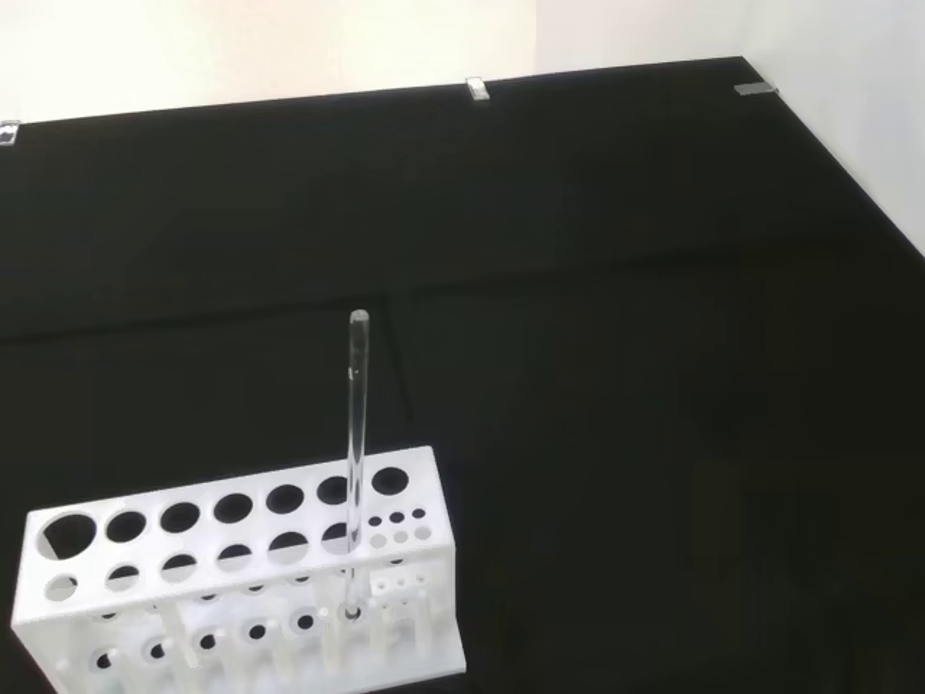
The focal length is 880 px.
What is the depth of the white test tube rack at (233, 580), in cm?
44.9
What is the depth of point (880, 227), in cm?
85.2
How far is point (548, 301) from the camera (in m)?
0.764
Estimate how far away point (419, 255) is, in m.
0.807
